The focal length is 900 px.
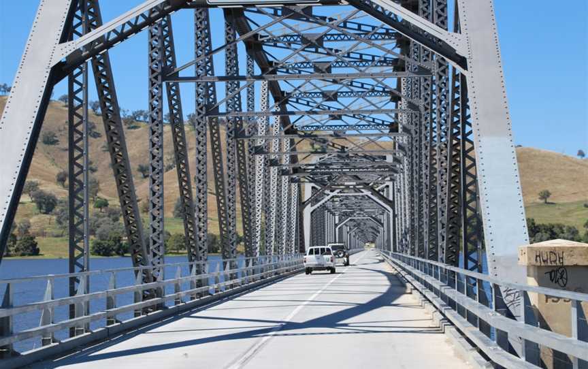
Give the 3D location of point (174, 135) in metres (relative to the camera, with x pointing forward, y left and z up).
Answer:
(24.64, 3.25, 1.34)

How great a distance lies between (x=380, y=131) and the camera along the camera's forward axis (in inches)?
1895

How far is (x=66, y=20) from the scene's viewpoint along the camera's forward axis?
52.1 feet

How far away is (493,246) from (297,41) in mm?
24517

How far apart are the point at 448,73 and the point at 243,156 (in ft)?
55.2

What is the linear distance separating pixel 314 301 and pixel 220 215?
25.7ft

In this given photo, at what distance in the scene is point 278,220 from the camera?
53938 mm

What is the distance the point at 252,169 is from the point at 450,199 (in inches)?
920

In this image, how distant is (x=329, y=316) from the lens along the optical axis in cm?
2014

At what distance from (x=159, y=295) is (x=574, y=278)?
13.0 metres

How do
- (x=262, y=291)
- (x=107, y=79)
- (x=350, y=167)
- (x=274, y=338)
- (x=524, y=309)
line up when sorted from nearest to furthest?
(x=524, y=309) < (x=274, y=338) < (x=107, y=79) < (x=262, y=291) < (x=350, y=167)

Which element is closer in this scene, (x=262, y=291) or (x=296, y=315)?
(x=296, y=315)

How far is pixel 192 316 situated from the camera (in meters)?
21.2

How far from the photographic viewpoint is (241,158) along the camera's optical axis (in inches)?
1484

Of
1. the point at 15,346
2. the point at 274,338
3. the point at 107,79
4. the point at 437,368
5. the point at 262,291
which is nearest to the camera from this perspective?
the point at 437,368

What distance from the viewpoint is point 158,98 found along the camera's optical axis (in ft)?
77.4

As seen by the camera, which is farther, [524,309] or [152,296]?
[152,296]

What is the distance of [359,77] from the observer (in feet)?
96.2

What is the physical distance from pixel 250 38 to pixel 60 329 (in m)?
24.2

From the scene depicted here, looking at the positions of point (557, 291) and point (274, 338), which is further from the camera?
point (274, 338)

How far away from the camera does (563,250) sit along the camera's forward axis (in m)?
9.99

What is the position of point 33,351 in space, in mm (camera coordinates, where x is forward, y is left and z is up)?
(12992, 3749, -2400)

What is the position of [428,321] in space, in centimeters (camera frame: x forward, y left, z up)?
(1889, -281, -285)
